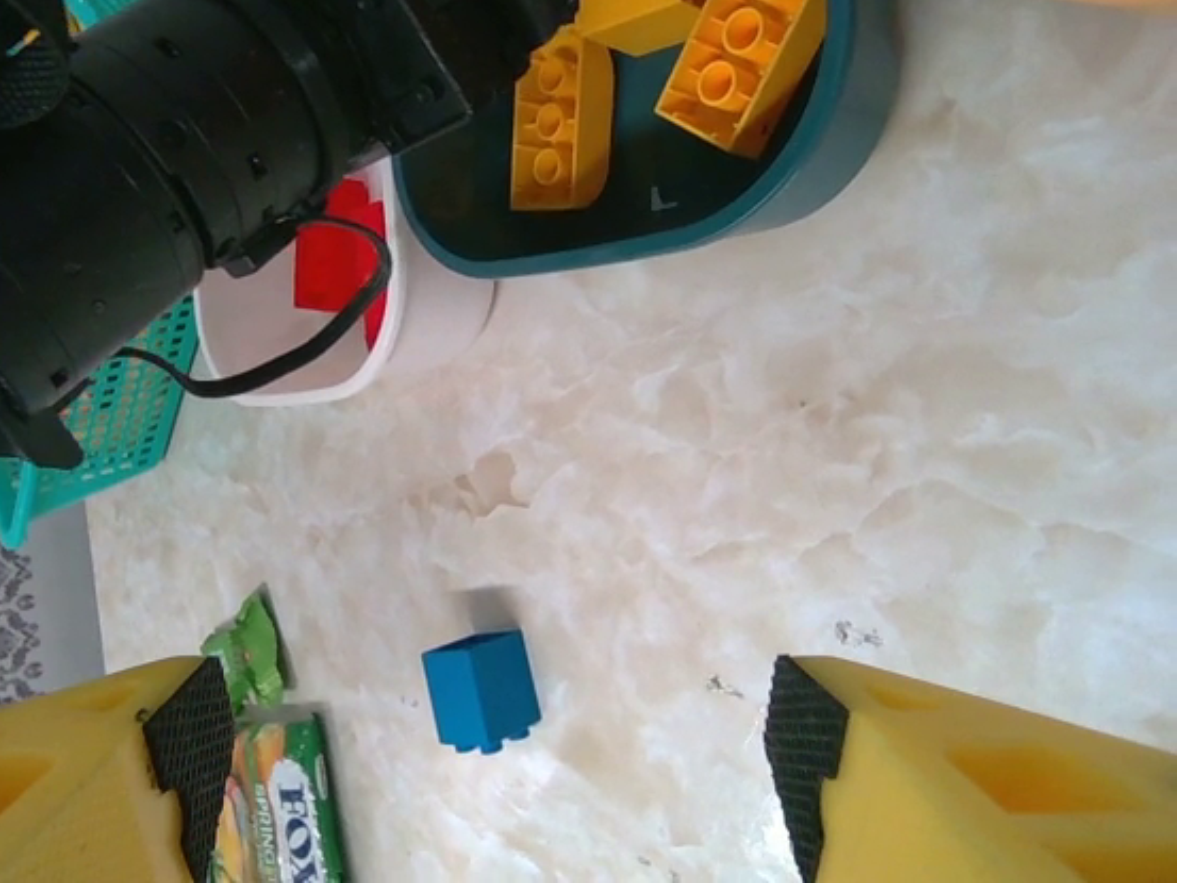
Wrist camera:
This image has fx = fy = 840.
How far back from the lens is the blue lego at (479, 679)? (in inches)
About 13.2 inches.

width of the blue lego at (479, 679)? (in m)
0.044 meters, roughly.

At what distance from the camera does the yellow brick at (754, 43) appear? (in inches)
Roughly 9.6 inches from the viewpoint.

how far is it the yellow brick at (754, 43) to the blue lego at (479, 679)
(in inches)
Somewhere around 9.9 inches.

